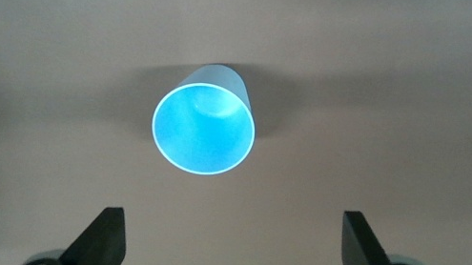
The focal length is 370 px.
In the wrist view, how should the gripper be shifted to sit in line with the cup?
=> Left 1.6 inches; up 0.5 inches
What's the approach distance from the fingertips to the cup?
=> 7.0 inches
